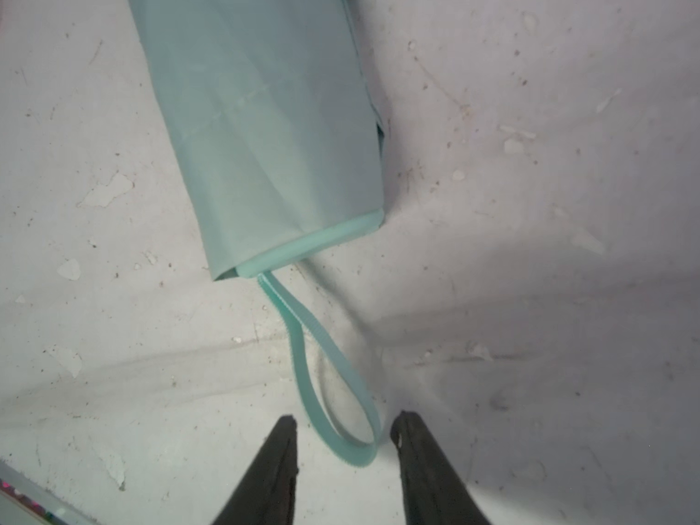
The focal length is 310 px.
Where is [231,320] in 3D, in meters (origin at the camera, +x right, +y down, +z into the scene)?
(-0.052, 0.024, 0.137)

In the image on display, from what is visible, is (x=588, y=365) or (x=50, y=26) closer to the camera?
(x=588, y=365)

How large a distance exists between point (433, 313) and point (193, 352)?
110 millimetres

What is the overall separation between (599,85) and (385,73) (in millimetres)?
67

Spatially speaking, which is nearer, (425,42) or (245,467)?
(425,42)

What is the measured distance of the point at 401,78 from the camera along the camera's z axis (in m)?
0.111

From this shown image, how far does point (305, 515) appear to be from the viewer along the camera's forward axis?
5.21 inches

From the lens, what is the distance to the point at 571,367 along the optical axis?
0.334 ft

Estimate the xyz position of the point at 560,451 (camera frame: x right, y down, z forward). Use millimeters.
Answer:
(69, 58, 104)

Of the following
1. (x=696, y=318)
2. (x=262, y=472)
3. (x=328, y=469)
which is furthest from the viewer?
(x=328, y=469)

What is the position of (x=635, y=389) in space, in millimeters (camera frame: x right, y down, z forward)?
(88, 36, 97)

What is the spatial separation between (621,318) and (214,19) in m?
0.152

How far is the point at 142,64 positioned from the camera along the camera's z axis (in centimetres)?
14.3

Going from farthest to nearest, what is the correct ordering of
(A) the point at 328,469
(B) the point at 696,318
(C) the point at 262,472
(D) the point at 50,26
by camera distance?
(D) the point at 50,26
(A) the point at 328,469
(B) the point at 696,318
(C) the point at 262,472

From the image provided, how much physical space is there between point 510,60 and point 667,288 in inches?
3.19

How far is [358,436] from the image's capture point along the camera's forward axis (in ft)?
0.405

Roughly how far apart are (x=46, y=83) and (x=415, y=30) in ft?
0.634

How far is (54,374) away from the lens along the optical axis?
0.172 metres

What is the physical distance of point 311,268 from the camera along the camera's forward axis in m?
0.125

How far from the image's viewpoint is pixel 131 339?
155 millimetres

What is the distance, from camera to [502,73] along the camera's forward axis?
0.334 feet

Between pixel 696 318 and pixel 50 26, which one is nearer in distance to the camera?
pixel 696 318

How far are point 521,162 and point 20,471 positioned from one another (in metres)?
0.309
